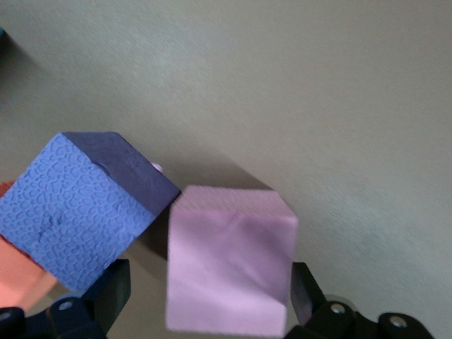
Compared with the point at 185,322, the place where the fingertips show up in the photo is higher.
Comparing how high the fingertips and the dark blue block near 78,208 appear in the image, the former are lower.
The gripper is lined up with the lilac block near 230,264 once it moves 1.2 cm right and 2.1 cm up.
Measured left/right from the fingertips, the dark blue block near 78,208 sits 6.0 cm left.
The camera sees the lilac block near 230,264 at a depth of 13.1 cm.
